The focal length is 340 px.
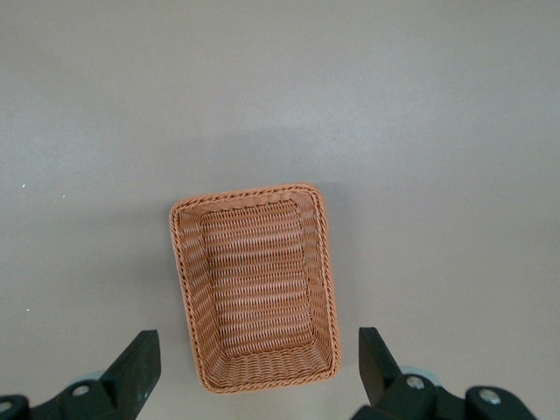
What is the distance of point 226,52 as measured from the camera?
54.9cm

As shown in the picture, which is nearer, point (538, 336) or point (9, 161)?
point (9, 161)

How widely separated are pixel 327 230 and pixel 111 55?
45.2 centimetres

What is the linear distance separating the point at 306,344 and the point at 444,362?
263 millimetres

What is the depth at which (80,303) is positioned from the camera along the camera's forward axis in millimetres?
601

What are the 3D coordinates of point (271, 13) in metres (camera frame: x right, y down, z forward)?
(-0.017, -0.319, 0.542)

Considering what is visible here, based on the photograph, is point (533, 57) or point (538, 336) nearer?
point (533, 57)

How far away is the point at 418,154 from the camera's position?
576 millimetres

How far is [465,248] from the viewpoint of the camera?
599 millimetres

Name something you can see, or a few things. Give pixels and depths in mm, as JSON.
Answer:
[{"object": "basket", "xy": [189, 289], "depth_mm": 536}]

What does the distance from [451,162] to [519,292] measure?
0.274m

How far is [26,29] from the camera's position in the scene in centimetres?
54.1

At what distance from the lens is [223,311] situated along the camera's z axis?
1.961ft

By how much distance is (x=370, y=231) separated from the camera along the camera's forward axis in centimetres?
59.3

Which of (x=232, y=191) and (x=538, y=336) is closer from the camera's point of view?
(x=232, y=191)

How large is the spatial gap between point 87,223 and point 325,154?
0.428 metres

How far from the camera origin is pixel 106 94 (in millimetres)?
556

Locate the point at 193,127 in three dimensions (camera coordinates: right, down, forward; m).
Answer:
(-0.147, -0.141, 0.565)
